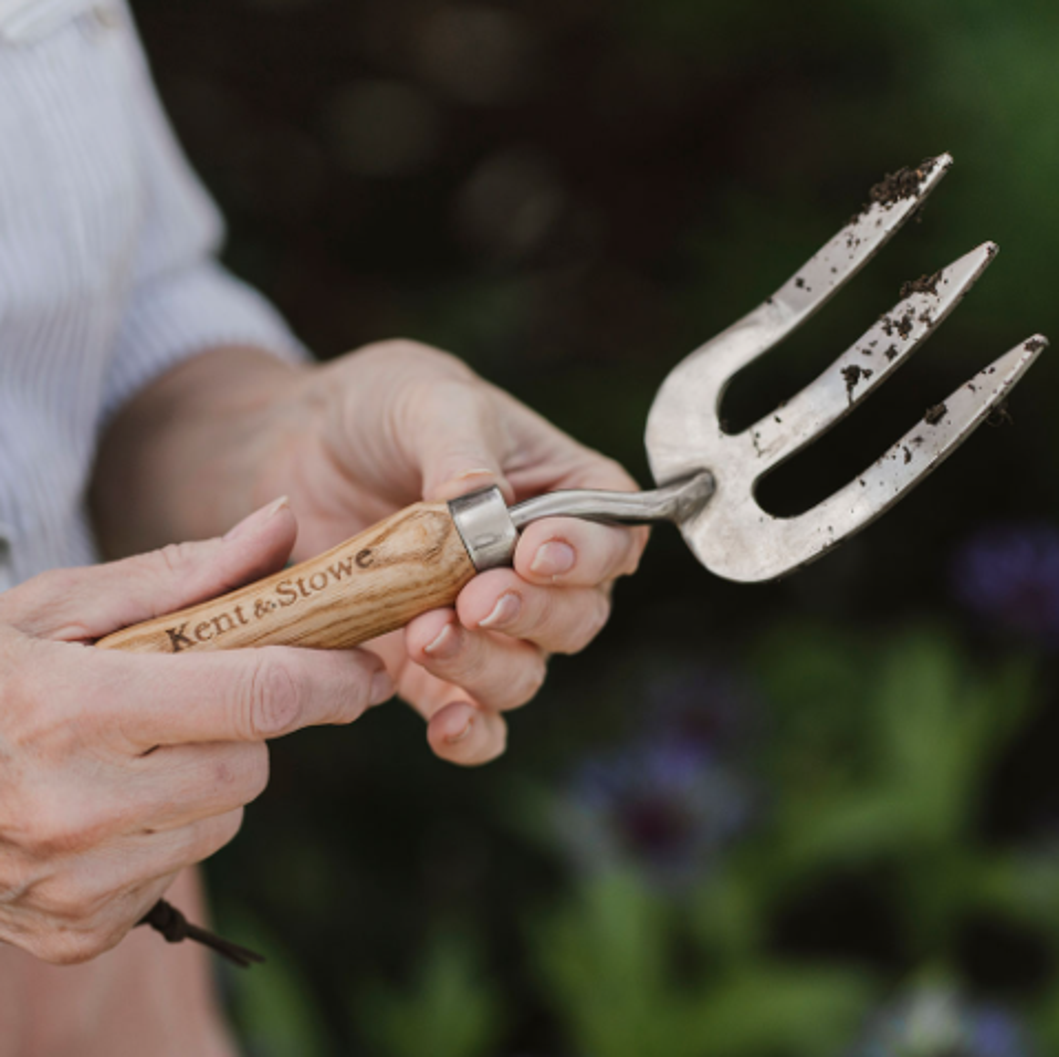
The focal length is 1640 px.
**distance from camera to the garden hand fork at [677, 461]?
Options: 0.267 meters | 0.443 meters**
0.443 meters

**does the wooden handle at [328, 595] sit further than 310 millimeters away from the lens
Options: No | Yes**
Yes

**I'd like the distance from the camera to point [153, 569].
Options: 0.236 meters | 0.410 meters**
0.410 meters

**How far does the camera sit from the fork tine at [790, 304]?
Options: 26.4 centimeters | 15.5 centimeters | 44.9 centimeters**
44.9 centimeters

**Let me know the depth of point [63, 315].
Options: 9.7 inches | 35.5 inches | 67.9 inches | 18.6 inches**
18.6 inches

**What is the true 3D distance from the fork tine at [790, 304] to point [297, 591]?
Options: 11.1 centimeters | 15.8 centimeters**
15.8 centimeters

